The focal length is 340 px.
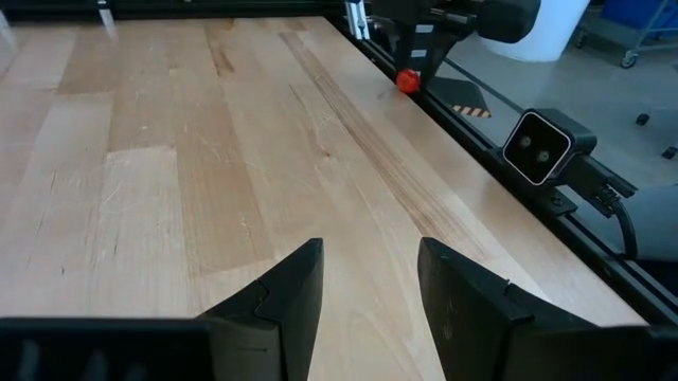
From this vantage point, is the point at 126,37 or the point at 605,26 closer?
the point at 126,37

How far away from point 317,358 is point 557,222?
0.19 meters

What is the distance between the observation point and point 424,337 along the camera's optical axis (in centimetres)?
17.2

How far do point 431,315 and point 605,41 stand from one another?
3.92 meters

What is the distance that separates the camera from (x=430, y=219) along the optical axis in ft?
0.77

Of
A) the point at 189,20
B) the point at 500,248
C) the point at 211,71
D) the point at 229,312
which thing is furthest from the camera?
the point at 189,20

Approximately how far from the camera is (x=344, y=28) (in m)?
0.51

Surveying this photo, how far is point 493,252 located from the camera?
0.718 ft

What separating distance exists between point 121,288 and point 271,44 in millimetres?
355

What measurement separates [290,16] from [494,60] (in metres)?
2.60

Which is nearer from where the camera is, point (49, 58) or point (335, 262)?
point (335, 262)

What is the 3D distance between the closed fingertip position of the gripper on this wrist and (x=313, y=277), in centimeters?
3.2

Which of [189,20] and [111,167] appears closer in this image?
[111,167]

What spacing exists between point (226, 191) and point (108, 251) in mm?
76

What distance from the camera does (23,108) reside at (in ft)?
0.92

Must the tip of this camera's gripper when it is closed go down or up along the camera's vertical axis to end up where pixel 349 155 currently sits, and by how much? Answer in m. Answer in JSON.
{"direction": "up", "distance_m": 0.051}

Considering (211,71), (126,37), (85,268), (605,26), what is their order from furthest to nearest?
(605,26) → (126,37) → (211,71) → (85,268)

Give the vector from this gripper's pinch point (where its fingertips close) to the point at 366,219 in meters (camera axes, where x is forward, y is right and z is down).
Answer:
(0.118, 0.006, -0.002)

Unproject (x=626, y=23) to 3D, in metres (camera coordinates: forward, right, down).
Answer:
(2.635, 2.206, -1.323)

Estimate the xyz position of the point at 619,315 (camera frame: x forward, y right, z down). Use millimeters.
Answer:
(194, 159, 70)

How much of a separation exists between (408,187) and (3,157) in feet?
0.94

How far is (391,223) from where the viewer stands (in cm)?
22.8

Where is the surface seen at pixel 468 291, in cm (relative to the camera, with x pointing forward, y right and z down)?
(7.1, 2.6, 2.0)

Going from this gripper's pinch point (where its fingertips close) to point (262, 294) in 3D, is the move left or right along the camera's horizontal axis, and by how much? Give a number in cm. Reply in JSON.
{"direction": "left", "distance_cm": 2.6}

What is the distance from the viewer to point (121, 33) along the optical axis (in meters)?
0.41

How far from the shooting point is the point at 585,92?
2375 mm

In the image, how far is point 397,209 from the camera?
0.785 feet
